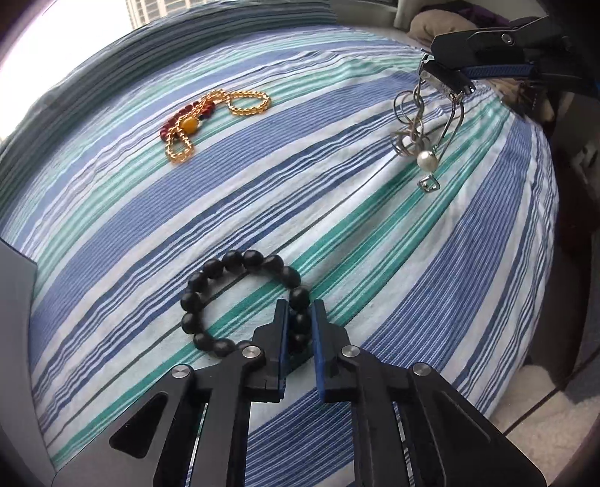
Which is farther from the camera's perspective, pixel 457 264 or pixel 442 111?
pixel 442 111

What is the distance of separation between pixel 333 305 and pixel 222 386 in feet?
0.273

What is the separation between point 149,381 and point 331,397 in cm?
11.9

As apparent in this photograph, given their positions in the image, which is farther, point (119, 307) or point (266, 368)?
point (119, 307)

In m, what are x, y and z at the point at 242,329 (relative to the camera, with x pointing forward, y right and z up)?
(0.124, -0.032, -0.046)

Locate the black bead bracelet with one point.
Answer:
(240, 299)

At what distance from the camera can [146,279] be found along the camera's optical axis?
0.137 m

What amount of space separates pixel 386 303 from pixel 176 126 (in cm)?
25.4

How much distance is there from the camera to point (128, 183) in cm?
17.8

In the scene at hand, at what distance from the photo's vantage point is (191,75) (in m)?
0.288

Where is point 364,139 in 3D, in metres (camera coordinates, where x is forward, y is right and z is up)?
(0.191, 0.062, 0.101)

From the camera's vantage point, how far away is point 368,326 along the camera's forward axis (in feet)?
0.407

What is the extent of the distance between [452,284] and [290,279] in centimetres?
11.0

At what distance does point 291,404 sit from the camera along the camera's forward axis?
106 millimetres

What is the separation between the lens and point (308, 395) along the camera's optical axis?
0.108m

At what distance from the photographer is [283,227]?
152 millimetres

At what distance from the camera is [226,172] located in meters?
0.176

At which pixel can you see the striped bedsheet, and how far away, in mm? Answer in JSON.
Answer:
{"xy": [375, 262], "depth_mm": 141}

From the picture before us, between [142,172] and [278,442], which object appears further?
[142,172]
